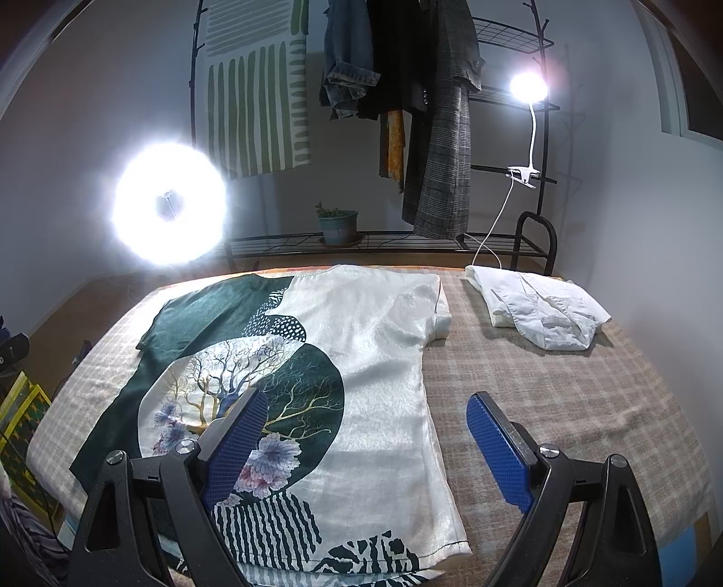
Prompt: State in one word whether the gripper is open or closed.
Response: Open

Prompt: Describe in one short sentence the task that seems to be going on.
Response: A garment laid out on a covered surface seems to be about to be folded.

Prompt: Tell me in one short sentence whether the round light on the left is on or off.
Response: The round light on the left is on.

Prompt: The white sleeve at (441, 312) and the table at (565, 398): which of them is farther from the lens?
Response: Of the white sleeve at (441, 312) and the table at (565, 398), the more distant from the viewpoint is the white sleeve.

